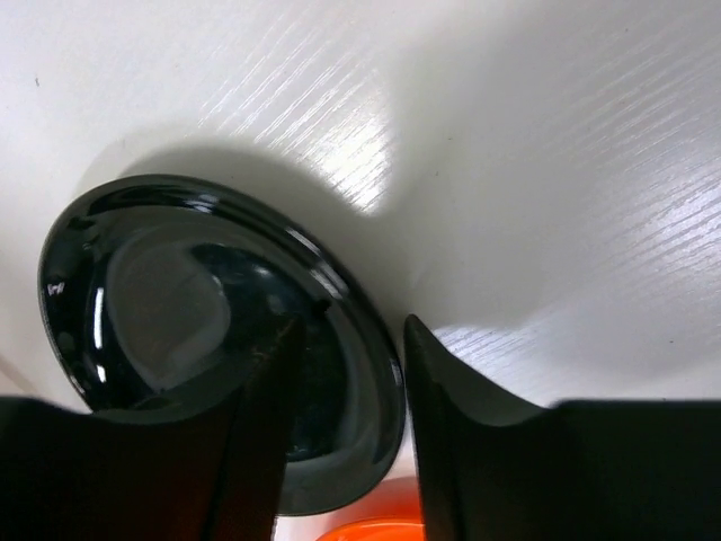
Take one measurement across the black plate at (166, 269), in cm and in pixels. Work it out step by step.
Physical size ≈ 13.8 cm
Opposite edges: (49, 236), (401, 429)
Size in pixels = √((401 − 49)² + (429 − 236)²) = 401 px
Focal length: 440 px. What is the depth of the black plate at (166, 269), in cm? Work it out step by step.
Depth = focal length × physical size ÷ size in pixels = 440 × 13.8 ÷ 401 = 15.1 cm
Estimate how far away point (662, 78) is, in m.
0.101
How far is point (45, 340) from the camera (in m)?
0.211
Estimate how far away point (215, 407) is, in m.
0.073
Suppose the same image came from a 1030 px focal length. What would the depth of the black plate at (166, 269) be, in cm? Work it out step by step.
Depth = focal length × physical size ÷ size in pixels = 1030 × 13.8 ÷ 401 = 35.4 cm
